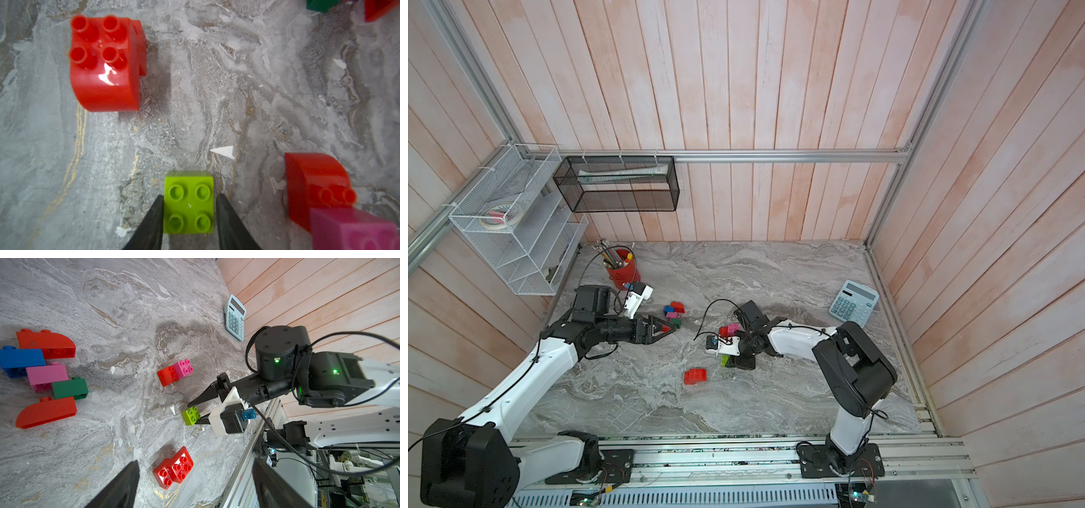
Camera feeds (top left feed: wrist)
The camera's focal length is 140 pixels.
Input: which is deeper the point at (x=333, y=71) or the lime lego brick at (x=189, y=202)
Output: That's the point at (x=333, y=71).
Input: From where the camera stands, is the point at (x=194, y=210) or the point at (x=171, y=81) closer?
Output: It looks like the point at (x=194, y=210) is nearer.
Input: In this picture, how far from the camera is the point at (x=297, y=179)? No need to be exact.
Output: It's 99 millimetres away.
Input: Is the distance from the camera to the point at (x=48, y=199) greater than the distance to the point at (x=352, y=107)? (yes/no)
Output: No.
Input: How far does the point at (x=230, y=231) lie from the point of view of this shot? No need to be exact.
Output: Roughly 65 millimetres from the viewpoint.
